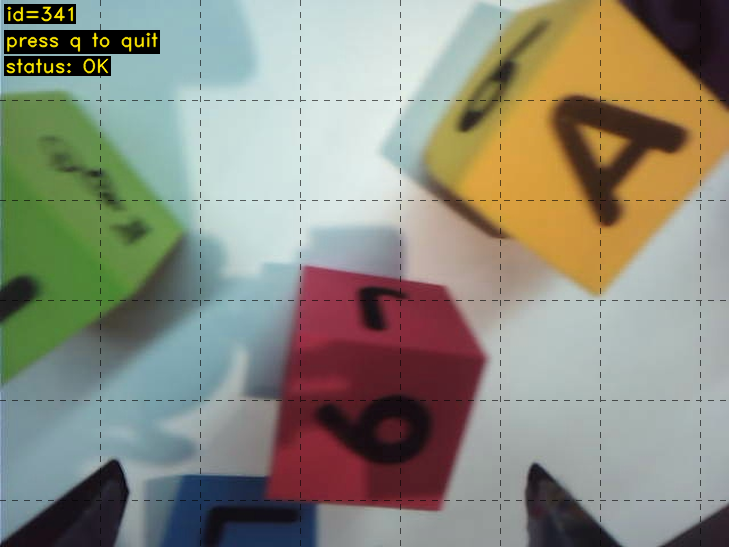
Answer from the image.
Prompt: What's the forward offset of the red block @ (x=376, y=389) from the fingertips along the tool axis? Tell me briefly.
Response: Close to 32 mm.

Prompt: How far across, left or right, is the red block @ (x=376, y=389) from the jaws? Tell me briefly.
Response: For the red block @ (x=376, y=389): 9 mm right.

